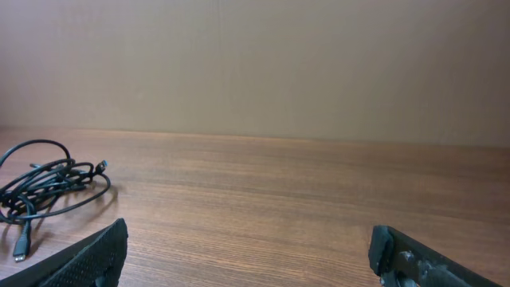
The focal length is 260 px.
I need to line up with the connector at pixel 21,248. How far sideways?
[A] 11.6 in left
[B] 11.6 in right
[A] 11.6 in left
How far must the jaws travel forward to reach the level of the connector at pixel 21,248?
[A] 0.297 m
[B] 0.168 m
[B] 0.168 m
